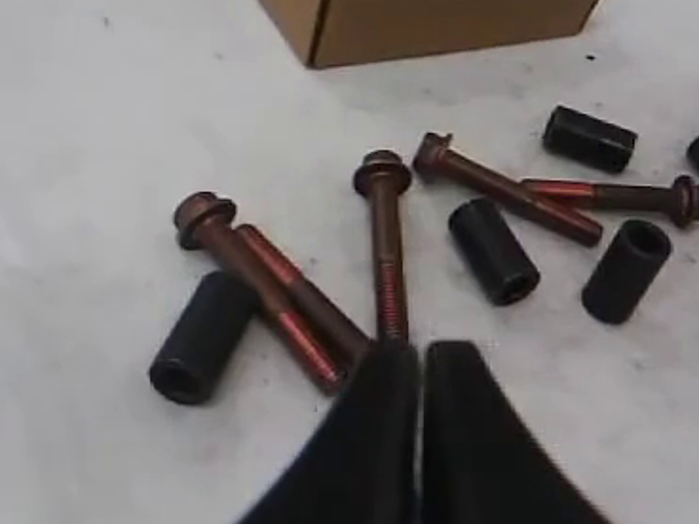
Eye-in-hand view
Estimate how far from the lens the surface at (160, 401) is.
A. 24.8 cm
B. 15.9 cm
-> A
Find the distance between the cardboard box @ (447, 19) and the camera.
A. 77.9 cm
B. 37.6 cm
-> B
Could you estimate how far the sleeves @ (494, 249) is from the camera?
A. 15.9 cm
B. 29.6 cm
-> B
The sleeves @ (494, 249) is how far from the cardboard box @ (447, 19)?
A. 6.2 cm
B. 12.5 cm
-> B
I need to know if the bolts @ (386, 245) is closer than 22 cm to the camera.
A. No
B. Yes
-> A
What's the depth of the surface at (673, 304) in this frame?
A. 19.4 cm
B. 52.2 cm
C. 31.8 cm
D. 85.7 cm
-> C
